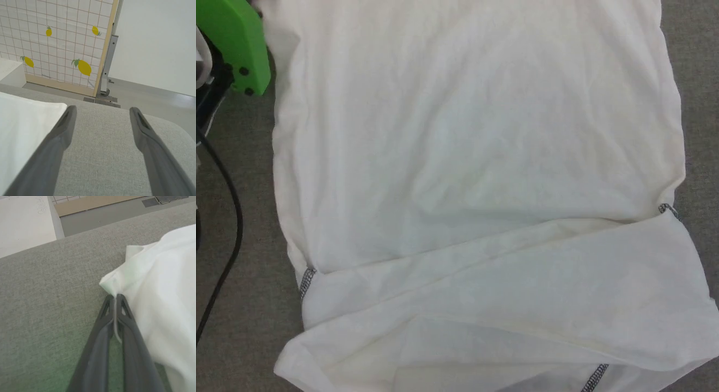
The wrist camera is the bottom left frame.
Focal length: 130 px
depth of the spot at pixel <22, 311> 11 cm
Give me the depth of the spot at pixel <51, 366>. 9 cm
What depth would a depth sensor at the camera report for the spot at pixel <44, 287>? 12 cm
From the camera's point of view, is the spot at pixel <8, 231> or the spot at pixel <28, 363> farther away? the spot at pixel <8, 231>
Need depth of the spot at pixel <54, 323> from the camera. 10 cm
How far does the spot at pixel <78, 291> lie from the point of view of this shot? 11 cm
